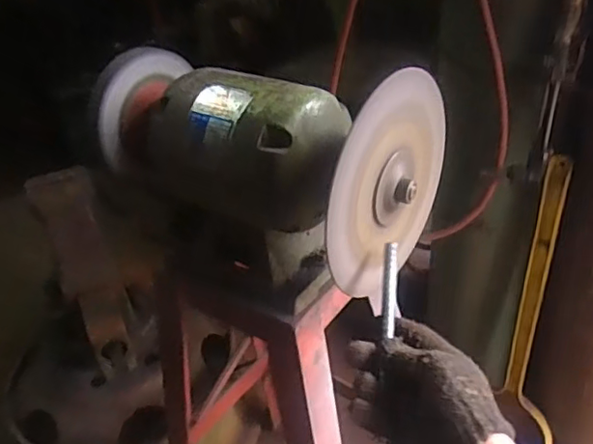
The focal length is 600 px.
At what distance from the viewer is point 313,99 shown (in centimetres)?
59.8

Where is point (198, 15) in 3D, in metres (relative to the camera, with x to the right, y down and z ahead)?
(-0.284, -0.598, 1.725)

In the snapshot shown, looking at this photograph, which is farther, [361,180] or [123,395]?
[123,395]

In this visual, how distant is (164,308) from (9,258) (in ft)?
3.806

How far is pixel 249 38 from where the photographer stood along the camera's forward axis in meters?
1.724

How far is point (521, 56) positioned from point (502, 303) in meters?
0.464

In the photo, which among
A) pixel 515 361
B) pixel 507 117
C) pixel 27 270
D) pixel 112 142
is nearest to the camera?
pixel 112 142

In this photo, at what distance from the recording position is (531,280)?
3.415 feet

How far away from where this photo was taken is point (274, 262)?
26.20 inches

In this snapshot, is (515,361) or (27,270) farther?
(27,270)

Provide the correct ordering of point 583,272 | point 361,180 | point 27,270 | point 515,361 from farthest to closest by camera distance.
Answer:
point 27,270
point 515,361
point 583,272
point 361,180

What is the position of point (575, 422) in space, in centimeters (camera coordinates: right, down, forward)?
(52.6, 37.8, 112.4)

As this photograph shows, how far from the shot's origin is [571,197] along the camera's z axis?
3.287 ft

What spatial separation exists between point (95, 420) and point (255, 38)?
43.89 inches

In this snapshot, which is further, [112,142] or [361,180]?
[112,142]

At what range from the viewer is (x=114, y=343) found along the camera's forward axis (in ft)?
3.371

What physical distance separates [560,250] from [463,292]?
19.1cm

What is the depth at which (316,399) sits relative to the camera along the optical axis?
0.688 m

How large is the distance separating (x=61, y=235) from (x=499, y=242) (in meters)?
0.824

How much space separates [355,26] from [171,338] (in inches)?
20.67

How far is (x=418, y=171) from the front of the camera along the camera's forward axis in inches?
24.46

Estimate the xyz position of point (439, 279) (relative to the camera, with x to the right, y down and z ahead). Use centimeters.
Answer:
(28.6, 11.4, 118.5)

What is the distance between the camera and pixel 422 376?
0.439 metres
